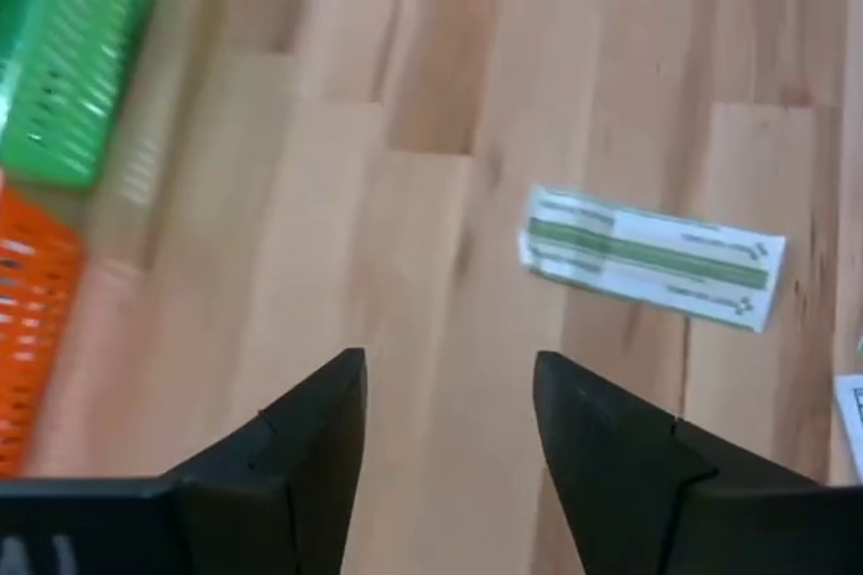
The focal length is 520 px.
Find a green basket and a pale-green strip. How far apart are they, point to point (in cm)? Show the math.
Green basket: pixel (13, 64), depth ≈ 19.3 cm
Pale-green strip: pixel (627, 249), depth ≈ 19.0 cm
Gap in the image plane ≈ 24.0 cm
Depth gap = 19.3 - 19.0 = 0.3 cm
Distance = sqrt(gap in the image plane^2 + depth gap^2) = sqrt(24.0^2 + 0.3^2) = 24.0 cm
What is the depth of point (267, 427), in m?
0.071
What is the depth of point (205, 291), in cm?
22.3
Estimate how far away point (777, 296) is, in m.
0.176
